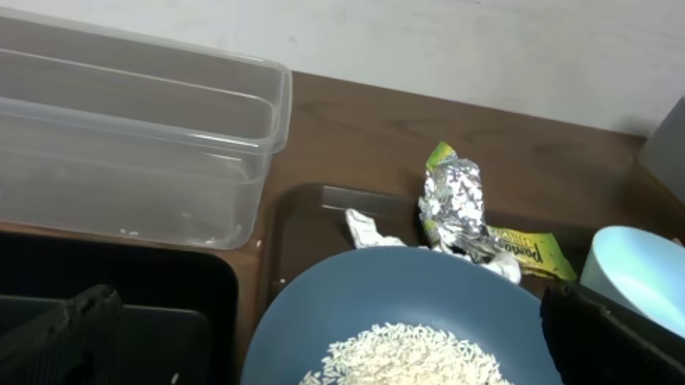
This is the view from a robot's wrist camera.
[request] Is the foil wrapper at (454, 216) located on the left relative to the gripper in this image?
[reply] no
[request] remaining gripper advance to the light-blue bowl at (645, 272)? Use inches. Use a full sentence.
[reply] Looking down the gripper's axis, the fingertips are behind the light-blue bowl at (645, 272) by 8.4 inches.
[request] How far forward along the tool axis does the foil wrapper at (454, 216) sit relative to the gripper's fingertips? Use inches. Use a full sentence.
[reply] Counting only the direction the gripper points, the foil wrapper at (454, 216) is ahead of the jaw tips by 9.0 inches.
[request] Is the light-blue bowl at (645, 272) located at the right of the gripper, in this picture?
[reply] yes
